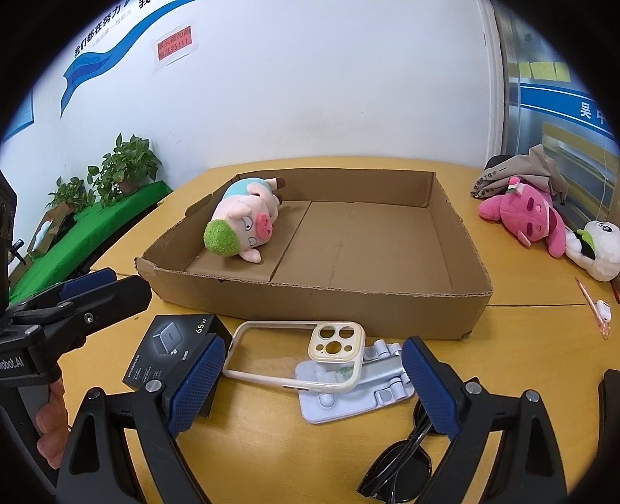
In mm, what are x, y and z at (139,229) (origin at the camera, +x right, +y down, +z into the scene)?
(-527, -120, 591)

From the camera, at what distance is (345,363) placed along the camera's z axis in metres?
0.195

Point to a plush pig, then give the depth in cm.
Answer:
(244, 223), 34.7 cm

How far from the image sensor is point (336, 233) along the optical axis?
422mm

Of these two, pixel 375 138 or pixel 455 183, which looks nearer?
pixel 455 183

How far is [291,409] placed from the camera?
0.198 m

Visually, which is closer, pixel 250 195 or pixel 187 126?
pixel 250 195

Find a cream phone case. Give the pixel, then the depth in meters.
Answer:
(298,358), 0.242 meters

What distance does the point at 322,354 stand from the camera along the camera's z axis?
0.680 feet

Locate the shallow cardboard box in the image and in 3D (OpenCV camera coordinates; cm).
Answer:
(318,301), at (0.7, 3.0, 21.9)

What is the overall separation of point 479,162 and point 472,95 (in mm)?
311

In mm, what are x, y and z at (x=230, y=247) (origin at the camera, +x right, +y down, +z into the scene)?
(-120, -32, 344)

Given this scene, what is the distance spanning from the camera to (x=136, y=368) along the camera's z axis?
0.189m

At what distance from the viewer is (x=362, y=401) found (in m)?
0.187

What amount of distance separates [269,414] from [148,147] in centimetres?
142.1

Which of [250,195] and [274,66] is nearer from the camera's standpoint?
[250,195]

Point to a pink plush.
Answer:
[521,217]

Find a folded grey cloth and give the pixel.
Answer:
(515,170)

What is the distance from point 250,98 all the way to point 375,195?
30.43 inches

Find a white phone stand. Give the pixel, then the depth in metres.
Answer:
[361, 382], 0.194 metres

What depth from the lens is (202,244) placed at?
0.433 meters

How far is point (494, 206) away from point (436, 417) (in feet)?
1.797

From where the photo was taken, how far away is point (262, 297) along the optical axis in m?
0.234
